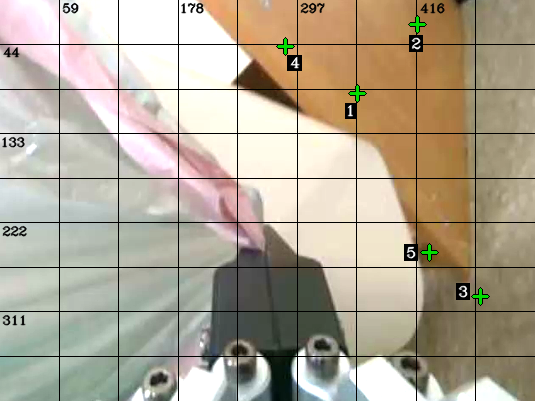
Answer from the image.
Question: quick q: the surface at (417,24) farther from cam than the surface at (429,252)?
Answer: yes

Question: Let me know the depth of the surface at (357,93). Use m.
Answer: 0.378 m from the camera.

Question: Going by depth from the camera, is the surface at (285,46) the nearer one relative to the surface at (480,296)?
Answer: yes

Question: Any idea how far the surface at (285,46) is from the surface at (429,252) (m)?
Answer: Looks like 0.219 m.

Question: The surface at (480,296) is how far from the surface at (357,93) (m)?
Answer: I'd say 0.187 m.

